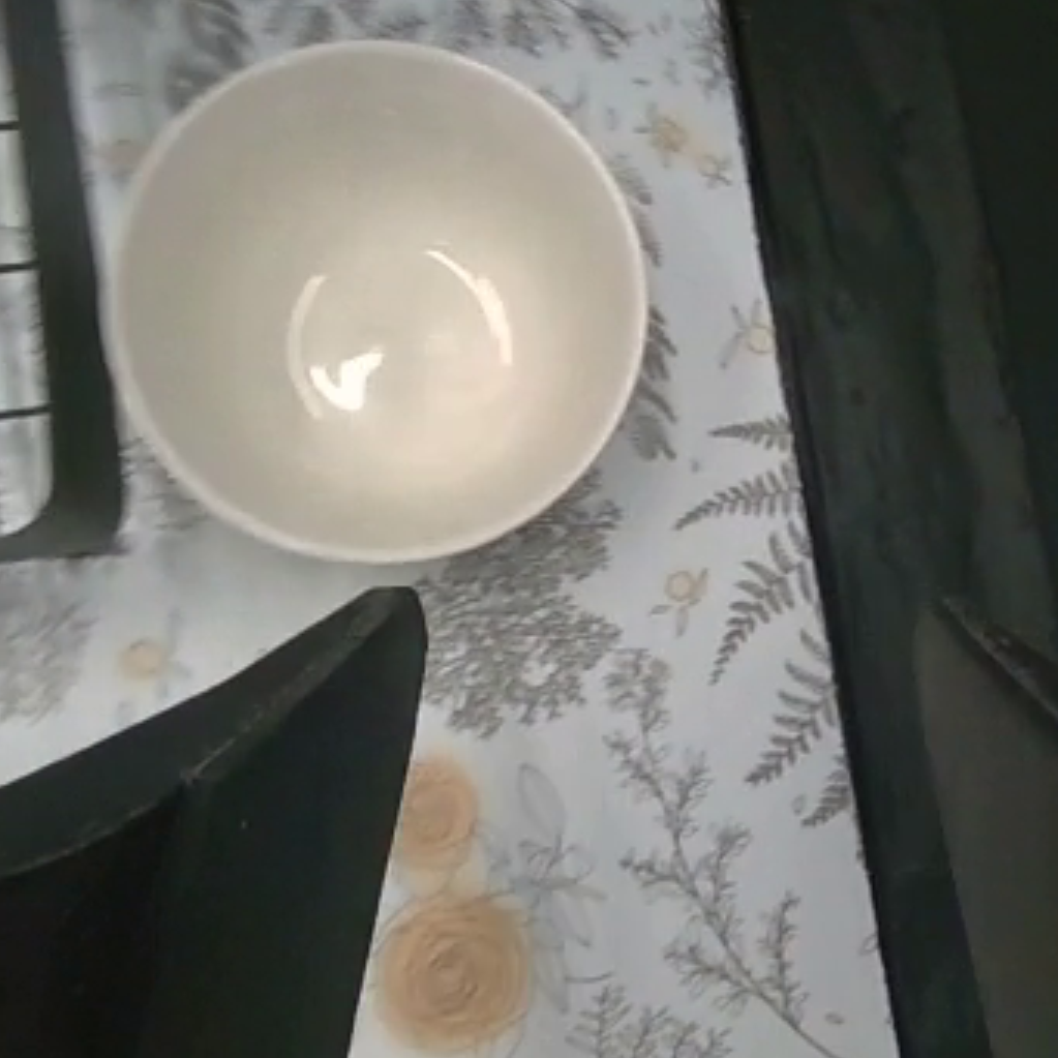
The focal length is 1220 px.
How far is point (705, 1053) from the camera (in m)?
0.320
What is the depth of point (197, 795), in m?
0.085
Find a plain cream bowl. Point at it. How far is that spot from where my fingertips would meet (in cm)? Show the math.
Where the fingertips would meet: pixel (665, 621), depth ≈ 14.9 cm
Plain cream bowl: pixel (373, 305), depth ≈ 32.8 cm
Ahead = object depth − fingertip depth = 32.8 − 14.9 = 17.9 cm
Right of the fingertips ≈ -8.0 cm
Down from the fingertips ≈ -6.3 cm
Distance = √(ahead² + right² + down²) = √(17.9² + (-8.0)² + (-6.3)²) = 20.6 cm
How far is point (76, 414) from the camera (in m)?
0.264
